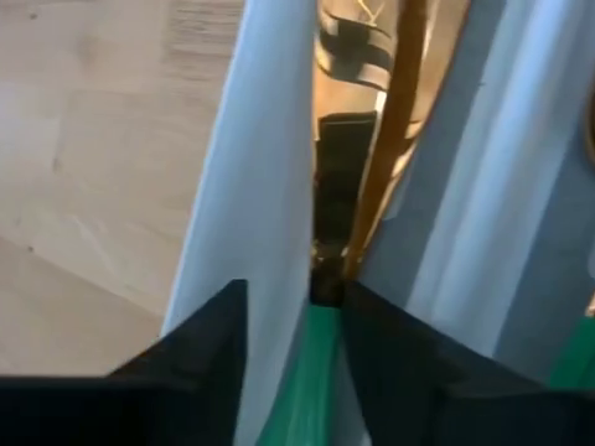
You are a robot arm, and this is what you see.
> Using only one horizontal arrow key, which one, right or left, walks a crosshair from the teal handle @ (298, 425) onto the green handle @ (581, 348)?
right
> Keeping the teal handle @ (298, 425) visible while masking the green handle @ (581, 348), from which side of the image should a card slide in: left or right?
right
> If y grows downward from the top of the photo, does the green handle @ (581, 348) have a smaller y than the teal handle @ (298, 425)?
yes
